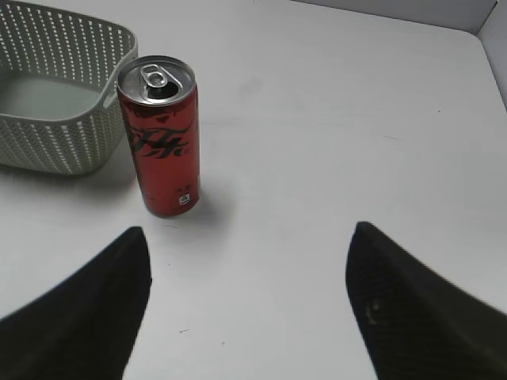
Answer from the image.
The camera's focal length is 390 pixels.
Q: Which lateral direction should the end effector move to line up with the cola?
A: Left.
Q: Is the basket at pixel x=55, y=151 to the right of the cola or to the left of it, in the image?
A: Left.
Q: fingertips past the basket at pixel x=55, y=151 after moving the gripper 400 mm forward?
A: Yes.
